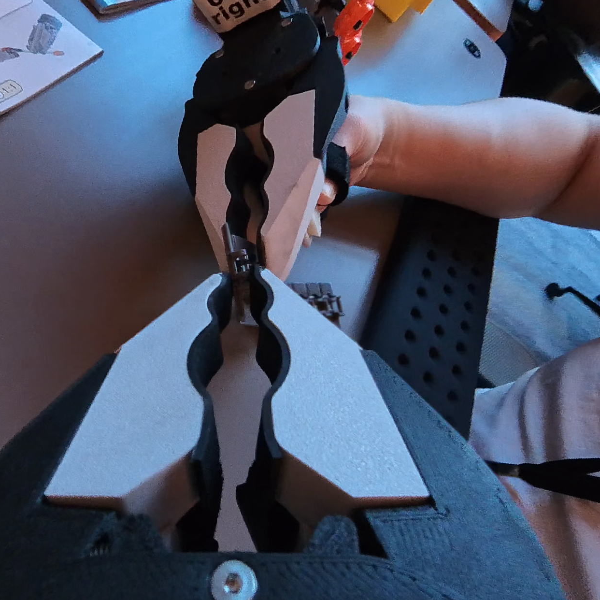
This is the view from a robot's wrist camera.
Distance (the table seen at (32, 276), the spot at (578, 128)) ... 17 inches
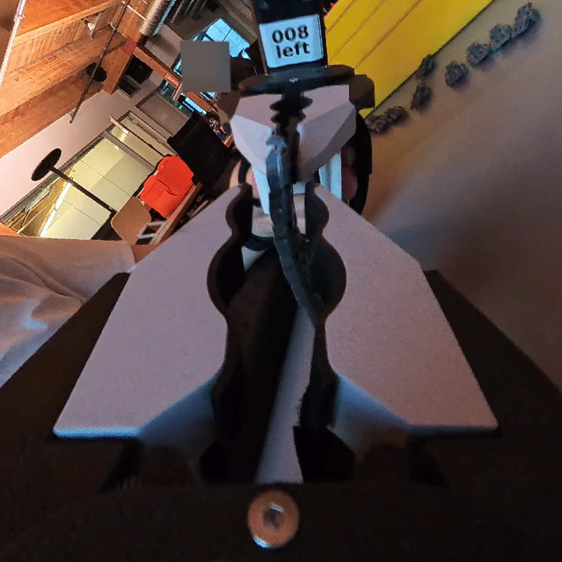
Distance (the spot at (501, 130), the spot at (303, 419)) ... 8 inches
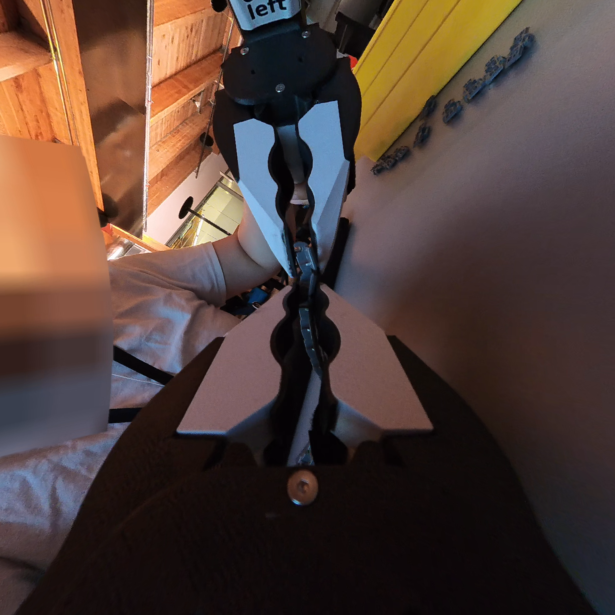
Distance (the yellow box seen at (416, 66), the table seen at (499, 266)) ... 13 inches
